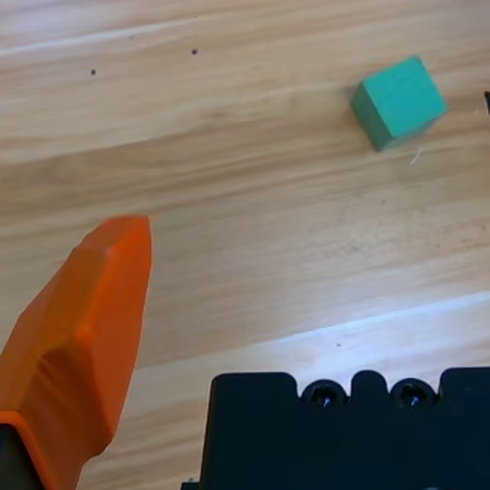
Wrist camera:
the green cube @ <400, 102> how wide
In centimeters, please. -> 5.1
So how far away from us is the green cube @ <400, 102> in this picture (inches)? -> 14.2
